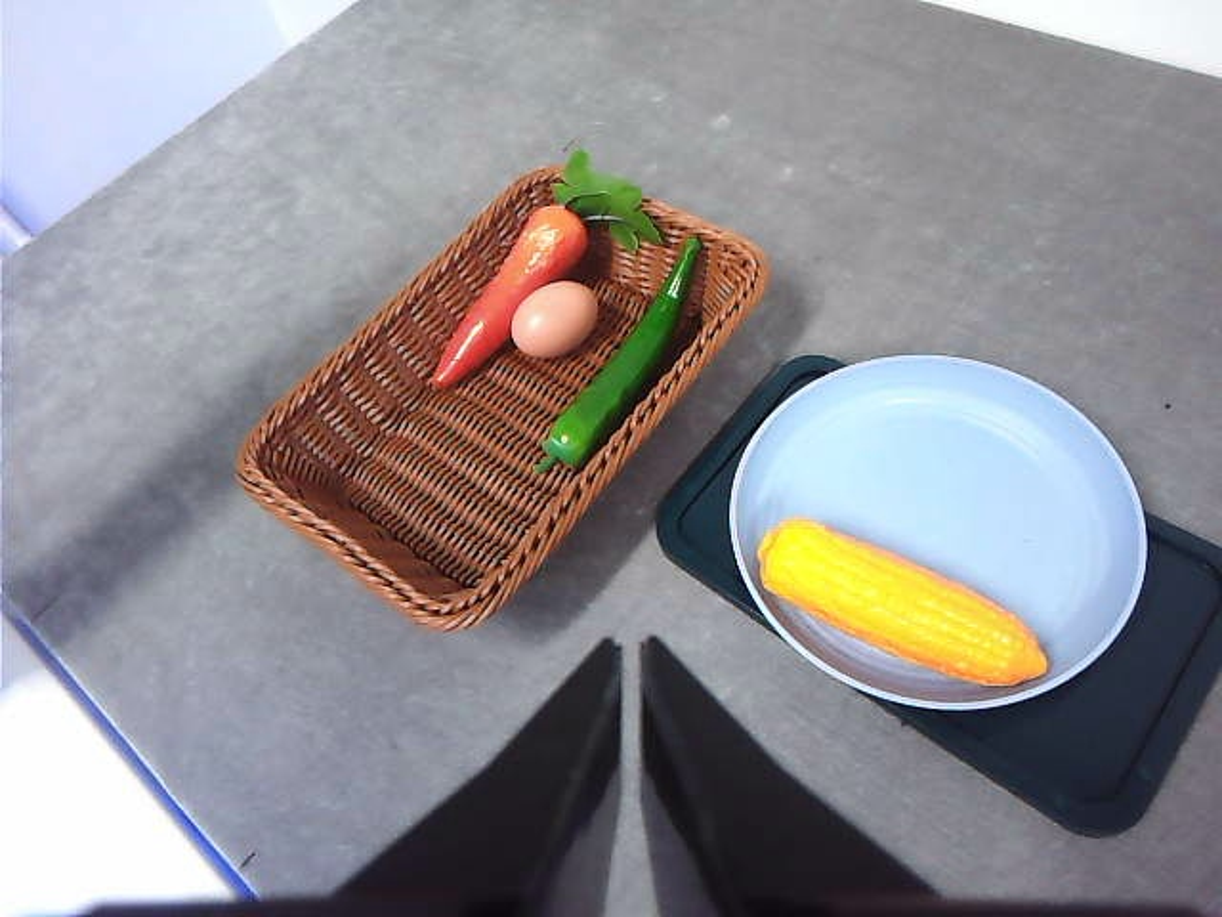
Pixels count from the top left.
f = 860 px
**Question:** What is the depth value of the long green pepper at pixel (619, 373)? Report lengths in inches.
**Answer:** 20.1 inches

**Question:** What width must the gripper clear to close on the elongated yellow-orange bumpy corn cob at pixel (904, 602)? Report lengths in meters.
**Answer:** 0.043 meters

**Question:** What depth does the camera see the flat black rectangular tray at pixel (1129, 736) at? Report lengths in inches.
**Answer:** 15.5 inches

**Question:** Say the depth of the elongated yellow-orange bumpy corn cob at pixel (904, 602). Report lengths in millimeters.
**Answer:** 400 millimeters

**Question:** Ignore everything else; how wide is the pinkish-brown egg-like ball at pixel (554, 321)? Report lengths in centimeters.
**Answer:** 5.2 centimeters

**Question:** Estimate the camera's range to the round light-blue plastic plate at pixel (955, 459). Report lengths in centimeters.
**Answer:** 47.6 centimeters

